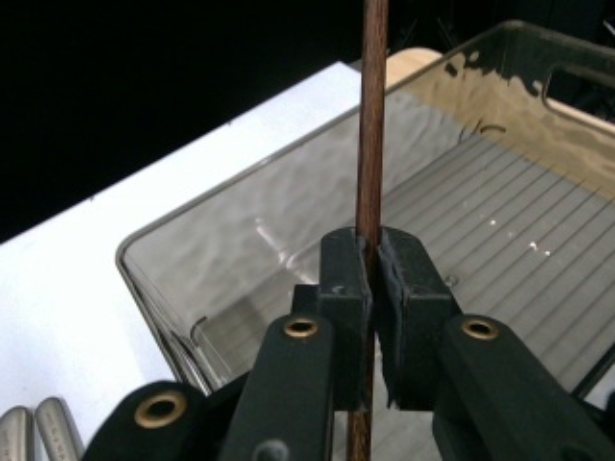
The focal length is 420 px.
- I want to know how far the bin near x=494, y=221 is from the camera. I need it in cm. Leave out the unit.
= 24.4
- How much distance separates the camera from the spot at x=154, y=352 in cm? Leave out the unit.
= 23.2
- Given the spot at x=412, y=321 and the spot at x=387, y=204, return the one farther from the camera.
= spot at x=387, y=204
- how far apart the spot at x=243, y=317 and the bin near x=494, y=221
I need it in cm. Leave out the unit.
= 15.7
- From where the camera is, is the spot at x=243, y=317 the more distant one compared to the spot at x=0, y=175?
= no
